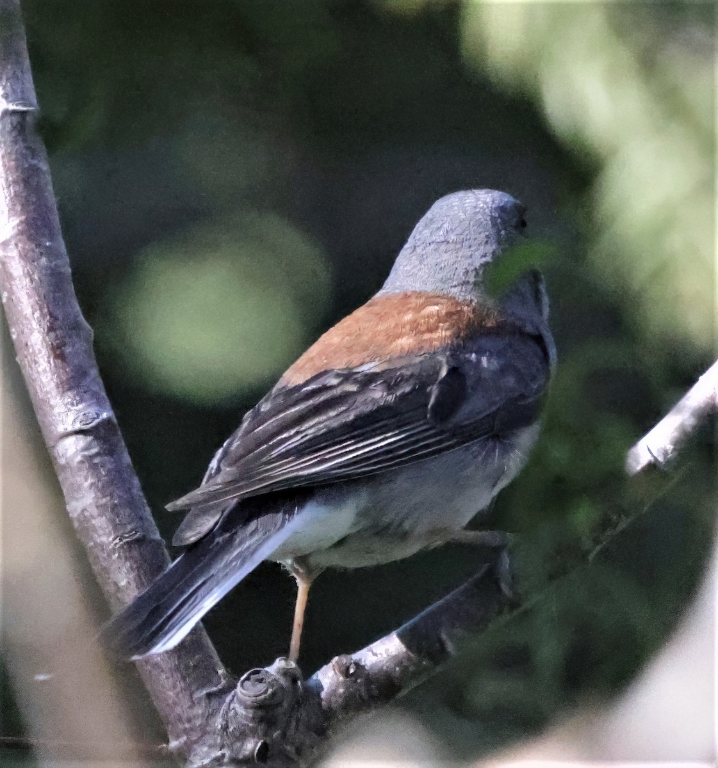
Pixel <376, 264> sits 0.309m from the camera.
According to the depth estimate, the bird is 0.280m from the camera.
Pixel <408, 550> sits 0.292m from the camera.
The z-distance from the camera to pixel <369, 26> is 0.284m.
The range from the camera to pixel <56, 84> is 0.290m.
